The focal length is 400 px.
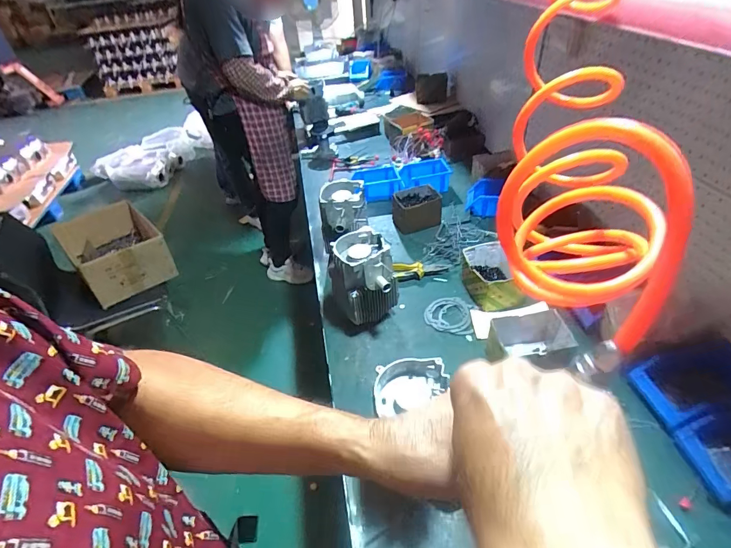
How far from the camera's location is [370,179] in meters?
1.42

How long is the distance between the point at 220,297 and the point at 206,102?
1.08 metres

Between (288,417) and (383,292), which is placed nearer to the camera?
(288,417)

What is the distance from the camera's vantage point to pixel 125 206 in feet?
5.60

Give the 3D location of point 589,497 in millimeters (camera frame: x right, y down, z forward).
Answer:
(89, 89, 158)

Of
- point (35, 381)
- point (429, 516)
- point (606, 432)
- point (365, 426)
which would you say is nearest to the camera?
point (606, 432)

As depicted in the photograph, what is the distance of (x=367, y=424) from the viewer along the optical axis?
0.31 metres

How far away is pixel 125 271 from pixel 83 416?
1.36 metres

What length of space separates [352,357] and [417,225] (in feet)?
1.72

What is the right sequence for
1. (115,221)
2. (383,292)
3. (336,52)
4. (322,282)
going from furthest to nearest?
(336,52) → (115,221) → (322,282) → (383,292)

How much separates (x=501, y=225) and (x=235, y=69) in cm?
126.5

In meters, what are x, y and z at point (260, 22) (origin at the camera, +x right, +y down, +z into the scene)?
(-0.420, -1.002, 1.591)

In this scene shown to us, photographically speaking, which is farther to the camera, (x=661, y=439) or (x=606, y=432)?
(x=661, y=439)

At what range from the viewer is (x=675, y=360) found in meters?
0.73

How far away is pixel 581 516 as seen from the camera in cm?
15.1

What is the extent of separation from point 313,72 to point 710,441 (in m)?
2.14

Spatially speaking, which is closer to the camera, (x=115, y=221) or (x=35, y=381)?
(x=35, y=381)

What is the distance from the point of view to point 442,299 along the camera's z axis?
39.77 inches

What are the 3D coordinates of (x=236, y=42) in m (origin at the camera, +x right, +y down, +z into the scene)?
(-0.437, -0.786, 1.352)

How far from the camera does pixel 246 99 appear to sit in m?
1.45

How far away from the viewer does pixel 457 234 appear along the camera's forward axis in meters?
1.23

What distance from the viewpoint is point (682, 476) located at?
0.66 meters

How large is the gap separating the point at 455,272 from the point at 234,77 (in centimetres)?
97.6
